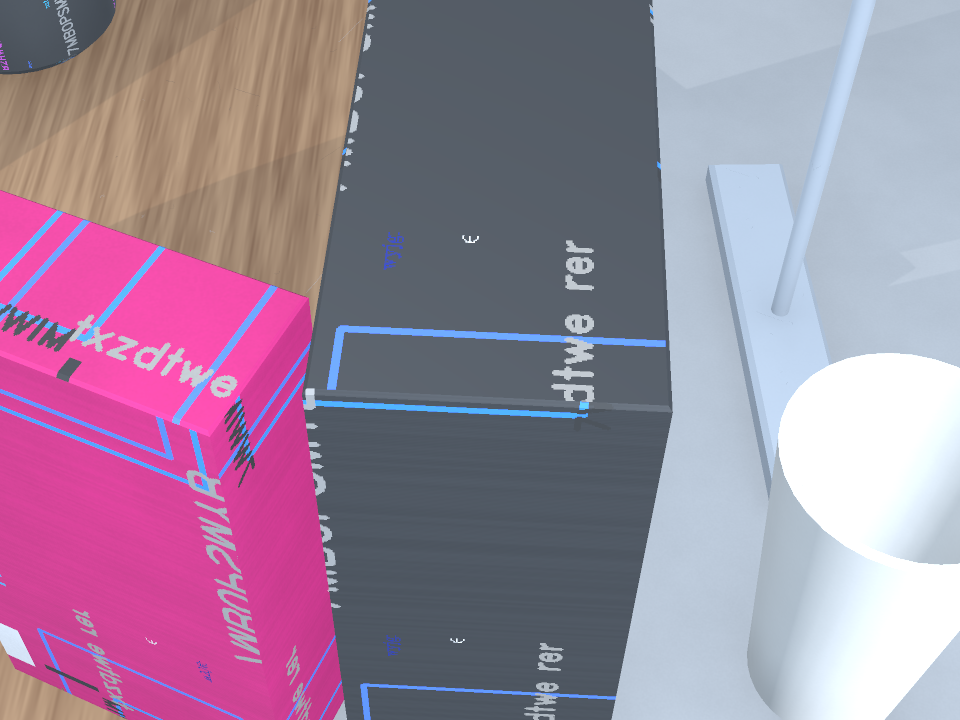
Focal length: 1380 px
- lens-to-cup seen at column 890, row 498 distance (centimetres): 39.5
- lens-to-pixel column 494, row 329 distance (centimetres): 24.4
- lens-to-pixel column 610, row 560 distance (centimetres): 27.1
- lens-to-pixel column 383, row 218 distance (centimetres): 26.1
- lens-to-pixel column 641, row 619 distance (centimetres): 43.4
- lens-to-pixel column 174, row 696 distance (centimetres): 37.5
